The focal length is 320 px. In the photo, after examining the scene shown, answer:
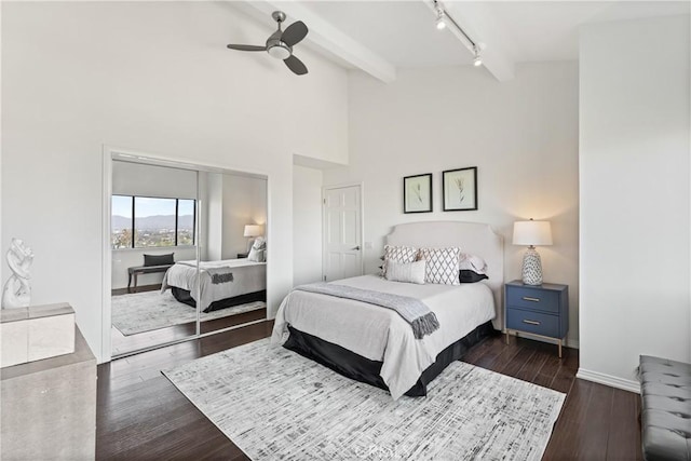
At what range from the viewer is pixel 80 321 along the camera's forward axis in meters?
2.99

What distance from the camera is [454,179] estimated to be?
4324mm

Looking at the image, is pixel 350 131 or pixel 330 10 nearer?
pixel 330 10

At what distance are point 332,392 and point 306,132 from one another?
3.73 meters

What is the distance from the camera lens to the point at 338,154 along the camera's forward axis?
214 inches

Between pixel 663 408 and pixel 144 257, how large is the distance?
4.29m

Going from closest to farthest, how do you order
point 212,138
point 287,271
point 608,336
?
point 608,336
point 212,138
point 287,271

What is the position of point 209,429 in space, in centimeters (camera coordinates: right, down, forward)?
(-89, 131, 210)

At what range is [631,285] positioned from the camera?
8.32 ft

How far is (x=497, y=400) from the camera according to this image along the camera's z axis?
242cm

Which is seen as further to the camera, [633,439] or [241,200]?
[241,200]

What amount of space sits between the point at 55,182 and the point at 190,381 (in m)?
2.13

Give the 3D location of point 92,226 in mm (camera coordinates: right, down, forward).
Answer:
(-2419, -41, 3043)

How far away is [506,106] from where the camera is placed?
390 centimetres

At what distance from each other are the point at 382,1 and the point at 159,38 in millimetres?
2391

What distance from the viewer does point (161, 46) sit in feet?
11.3

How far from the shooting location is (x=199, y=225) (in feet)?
12.8

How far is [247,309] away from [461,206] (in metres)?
3.24

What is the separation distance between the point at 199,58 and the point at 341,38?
5.54 ft

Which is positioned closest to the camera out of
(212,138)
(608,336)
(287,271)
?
(608,336)

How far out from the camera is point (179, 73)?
11.8ft

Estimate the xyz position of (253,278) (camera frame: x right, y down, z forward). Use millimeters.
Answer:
(-1281, 659, 4422)

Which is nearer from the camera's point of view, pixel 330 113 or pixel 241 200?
pixel 241 200
